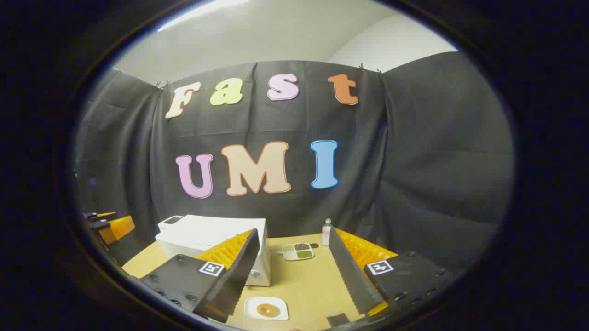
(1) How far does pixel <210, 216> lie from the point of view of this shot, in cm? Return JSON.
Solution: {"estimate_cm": 75.8}
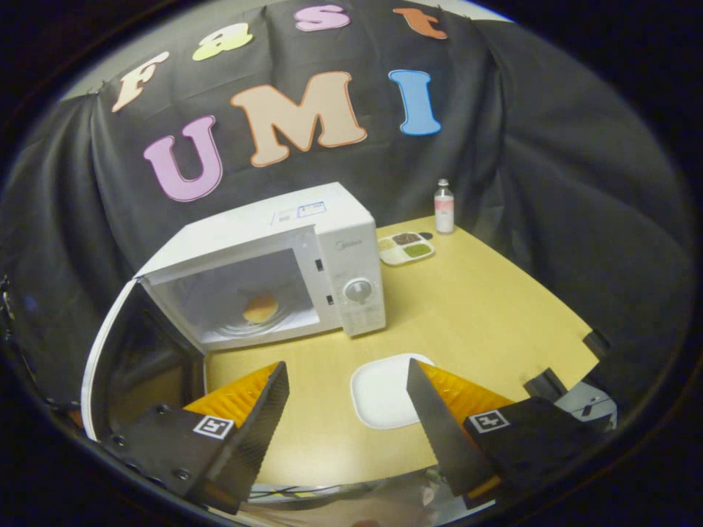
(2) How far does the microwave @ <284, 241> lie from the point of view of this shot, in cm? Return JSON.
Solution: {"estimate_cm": 33.5}
